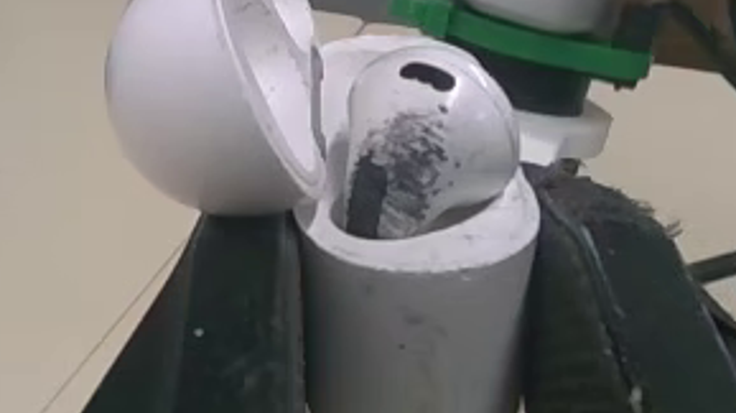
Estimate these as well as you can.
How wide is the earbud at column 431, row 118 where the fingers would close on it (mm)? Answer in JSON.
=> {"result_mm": 14}
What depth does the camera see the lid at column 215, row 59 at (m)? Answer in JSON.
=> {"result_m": 0.073}
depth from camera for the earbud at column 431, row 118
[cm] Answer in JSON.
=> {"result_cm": 8.2}
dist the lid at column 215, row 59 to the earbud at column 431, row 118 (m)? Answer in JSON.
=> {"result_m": 0.020}
